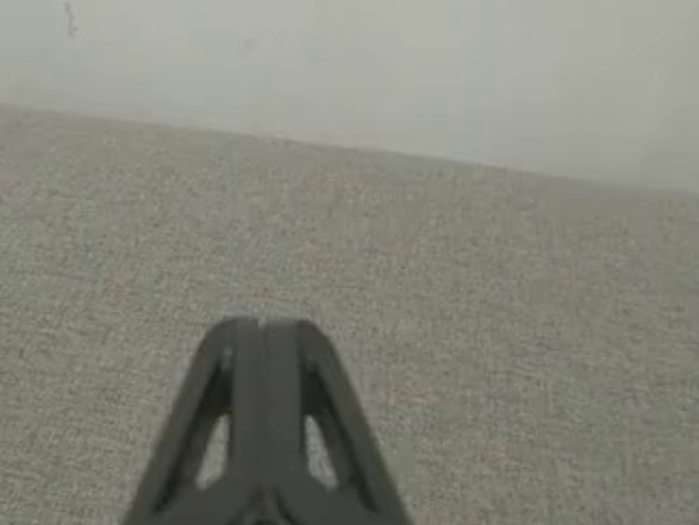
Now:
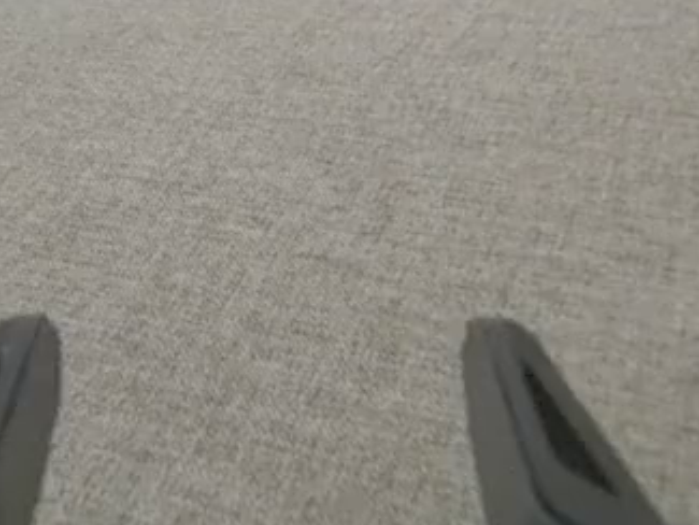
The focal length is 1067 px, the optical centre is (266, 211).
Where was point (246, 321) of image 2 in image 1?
out of view
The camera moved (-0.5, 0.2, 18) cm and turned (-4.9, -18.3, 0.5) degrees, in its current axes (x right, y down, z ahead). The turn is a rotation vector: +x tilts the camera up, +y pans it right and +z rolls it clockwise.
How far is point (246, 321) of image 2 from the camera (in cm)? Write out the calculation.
Same point in image 1: out of view, so can't triangulate
Depth by eye ≈ 17.3 cm
